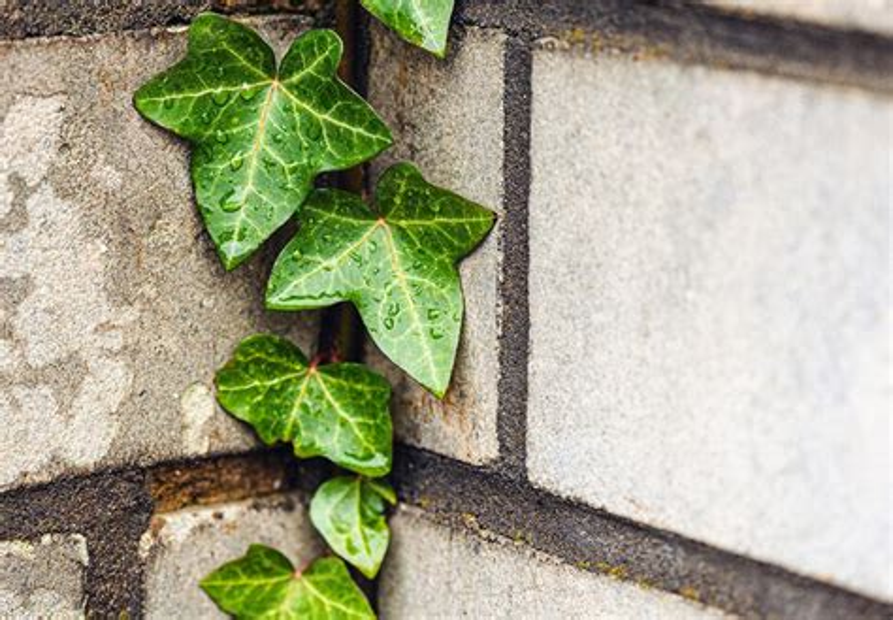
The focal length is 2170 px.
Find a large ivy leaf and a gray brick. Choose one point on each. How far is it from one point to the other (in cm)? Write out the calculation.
Large ivy leaf: at (259, 127), depth: about 48.4 cm
Gray brick: at (470, 168), depth: about 48.9 cm
Gap in the image plane: about 4.8 cm
Depth gap = 48.9 - 48.4 = 0.5 cm
Total distance = sqrt(gap in the image plane^2 + depth gap^2) = sqrt(4.8^2 + 0.5^2) = 4.8 cm
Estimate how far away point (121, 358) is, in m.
0.497
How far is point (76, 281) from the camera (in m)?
0.488
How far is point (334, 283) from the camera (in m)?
0.490
